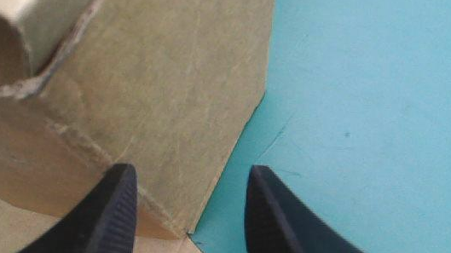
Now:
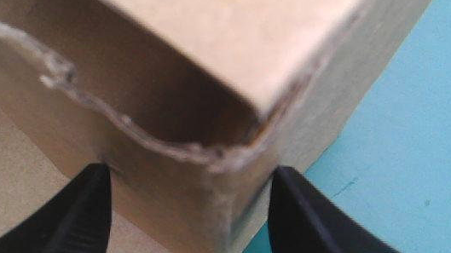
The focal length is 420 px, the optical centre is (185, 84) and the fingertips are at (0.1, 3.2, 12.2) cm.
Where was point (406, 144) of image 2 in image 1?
[321, 88]
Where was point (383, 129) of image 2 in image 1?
[300, 80]
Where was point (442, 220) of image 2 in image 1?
[362, 146]
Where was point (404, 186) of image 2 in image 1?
[325, 124]
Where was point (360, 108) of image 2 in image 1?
[273, 66]
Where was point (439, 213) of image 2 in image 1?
[359, 141]
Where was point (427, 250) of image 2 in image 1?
[354, 175]
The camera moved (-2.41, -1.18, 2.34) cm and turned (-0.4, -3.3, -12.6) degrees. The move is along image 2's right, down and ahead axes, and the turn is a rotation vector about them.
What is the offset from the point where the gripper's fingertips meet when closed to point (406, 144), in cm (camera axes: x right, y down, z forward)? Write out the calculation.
Match in image 1: (321, 88)
Lens distortion: small
Corrected for the turn = (321, 88) rotated by (0.4, 3.3, 12.6) degrees = (344, 118)
Disparity in x = 344 − 406 = -62 px
Pixels from centre = 344 − 185 = 159 px
Depth = (focal length × move right − pixels from centre × move ahead) / disparity = (420 × (-2.41) − 159 × 2.34) / (-62) = (-1012.2 − 372.06) / (-62) = -1384.26 / (-62) = 22.3 cm
Right of the camera = (x − centre x) × depth / focal length = (406 − 185) × 22.3 / 420 = 11.7 cm
Down from the camera = (y − centre y) × depth / focal length = (144 − 84) × 22.3 / 420 = 3.2 cm
Offset = (right, down, depth) − fingertips = (11.7, 3.2, 22.3) − (0.1, 3.2, 12.2) = (11.6, 0.0, 10.1) cm
Is that point where the fingertips would close? no
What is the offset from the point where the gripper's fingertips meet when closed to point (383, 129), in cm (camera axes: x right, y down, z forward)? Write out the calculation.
Match in image 1: (300, 80)
Lens distortion: small
Corrected for the turn = (300, 80) rotated by (0.4, 3.3, 12.6) degrees = (325, 105)
Disparity in x = 325 − 383 = -58 px
Pixels from centre = 325 − 185 = 140 px
Depth = (focal length × move right − pixels from centre × move ahead) / disparity = (420 × (-2.41) − 140 × 2.34) / (-58) = (-1012.2 − 327.6) / (-58) = -1339.8 / (-58) = 23.1 cm
Right of the camera = (x − centre x) × depth / focal length = (383 − 185) × 23.1 / 420 = 10.9 cm
Down from the camera = (y − centre y) × depth / focal length = (129 − 84) × 23.1 / 420 = 2.5 cm
Offset = (right, down, depth) − fingertips = (10.9, 2.5, 23.1) − (0.1, 3.2, 12.2) = (10.8, -0.7, 10.9) cm
Is that point where the fingertips would close? no
